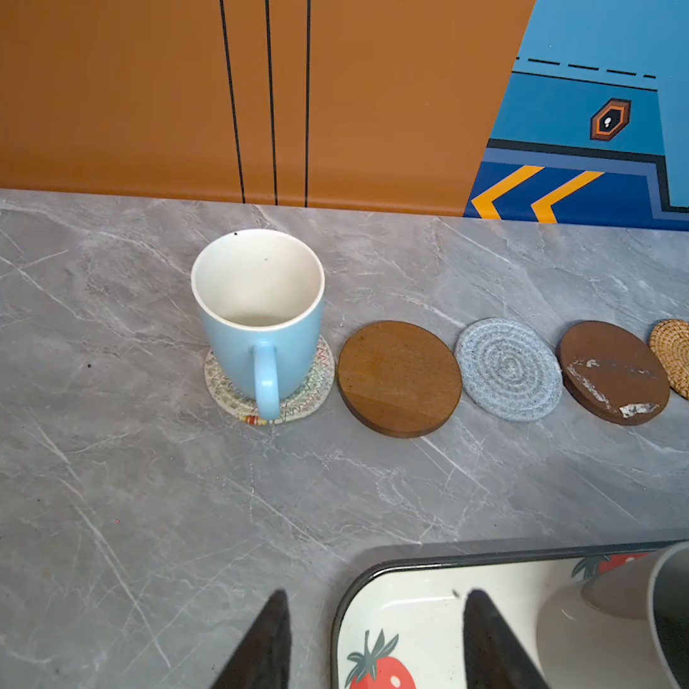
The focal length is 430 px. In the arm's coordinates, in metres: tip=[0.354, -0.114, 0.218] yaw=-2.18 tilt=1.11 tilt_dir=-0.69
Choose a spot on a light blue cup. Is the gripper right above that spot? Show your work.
Light blue cup: pixel (256, 273)
Spot straight below the gripper: (318, 677)
Offset right in the picture ≈ -0.068 m
Offset up in the picture ≈ 0.225 m
Picture right, in the arm's axes = (cos(yaw), sin(yaw)) = (cos(-2.18), sin(-2.18)) = (-0.572, -0.820)
Picture up, in the arm's axes = (-sin(yaw), cos(yaw)) = (0.820, -0.572)
Move = offset right * picture right + offset up * picture up = -0.068 * (-0.572, -0.820) + 0.225 * (0.820, -0.572) = (0.223, -0.073) m
Target = tip + move = (0.354, -0.114) + (0.223, -0.073) = (0.577, -0.187) m
Length of the move = sqrt(0.223^2 + (-0.073)^2) = 0.235 m
Lined up (within 0.02 m)? 0.235 >= 0.02, so no
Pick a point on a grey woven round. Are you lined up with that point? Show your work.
Grey woven round: pixel (505, 360)
Spot straight below the gripper: (318, 677)
Offset right in the picture ≈ 0.157 m
Offset up in the picture ≈ 0.234 m
Picture right, in the arm's axes = (cos(yaw), sin(yaw)) = (cos(-2.18), sin(-2.18)) = (-0.572, -0.820)
Picture up, in the arm's axes = (-sin(yaw), cos(yaw)) = (0.820, -0.572)
Move = offset right * picture right + offset up * picture up = 0.157 * (-0.572, -0.820) + 0.234 * (0.820, -0.572) = (0.102, -0.263) m
Target = tip + move = (0.354, -0.114) + (0.102, -0.263) = (0.456, -0.377) m
Length of the move = sqrt(0.102^2 + (-0.263)^2) = 0.282 m
Lined up (within 0.02 m)? 0.282 >= 0.02, so no
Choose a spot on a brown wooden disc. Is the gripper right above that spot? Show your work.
Brown wooden disc: pixel (400, 375)
Spot straight below the gripper: (318, 677)
Offset right in the picture ≈ 0.053 m
Offset up in the picture ≈ 0.203 m
Picture right, in the arm's axes = (cos(yaw), sin(yaw)) = (cos(-2.18), sin(-2.18)) = (-0.572, -0.820)
Picture up, in the arm's axes = (-sin(yaw), cos(yaw)) = (0.820, -0.572)
Move = offset right * picture right + offset up * picture up = 0.053 * (-0.572, -0.820) + 0.203 * (0.820, -0.572) = (0.136, -0.160) m
Target = tip + move = (0.354, -0.114) + (0.136, -0.160) = (0.490, -0.274) m
Length of the move = sqrt(0.136^2 + (-0.160)^2) = 0.210 m
Lined up (within 0.02 m)? 0.210 >= 0.02, so no
